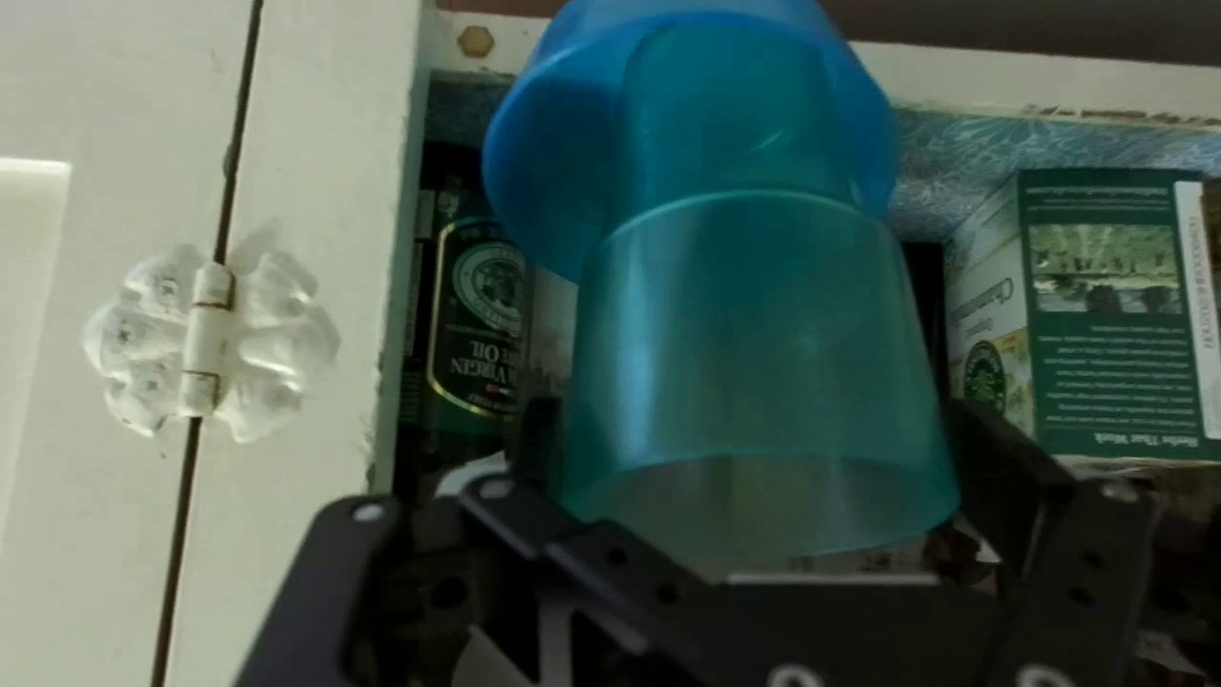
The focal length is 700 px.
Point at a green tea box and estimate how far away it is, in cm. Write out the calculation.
Pixel: (1107, 316)
Edges: (1084, 169), (1084, 455)
Apparent size = 455 - 169 = 286 px
Physical size: about 11.0 cm
Distance = focal length * physical size / apparent size = 700 * 11.0 / 286 = 26.9 cm
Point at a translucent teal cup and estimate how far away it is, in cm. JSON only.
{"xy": [754, 363], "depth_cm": 12.5}
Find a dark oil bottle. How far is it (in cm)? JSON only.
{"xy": [477, 316], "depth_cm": 26.3}
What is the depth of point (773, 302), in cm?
12.8
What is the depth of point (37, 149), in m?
0.192
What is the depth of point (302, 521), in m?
0.178
